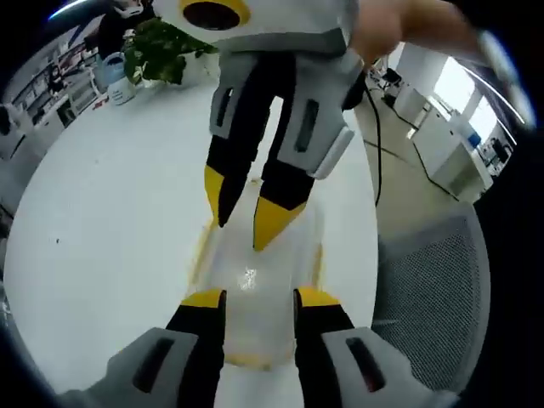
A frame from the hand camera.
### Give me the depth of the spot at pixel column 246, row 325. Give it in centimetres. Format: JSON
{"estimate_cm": 17.9}

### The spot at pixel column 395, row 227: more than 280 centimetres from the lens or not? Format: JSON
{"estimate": false}

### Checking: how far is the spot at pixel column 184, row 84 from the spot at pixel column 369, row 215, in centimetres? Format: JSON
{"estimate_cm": 63.4}

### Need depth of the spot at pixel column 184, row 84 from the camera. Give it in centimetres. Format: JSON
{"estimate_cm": 44.3}

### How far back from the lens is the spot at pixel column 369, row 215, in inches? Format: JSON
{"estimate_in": 11.1}

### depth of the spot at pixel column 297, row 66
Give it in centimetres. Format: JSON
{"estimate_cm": 6.9}

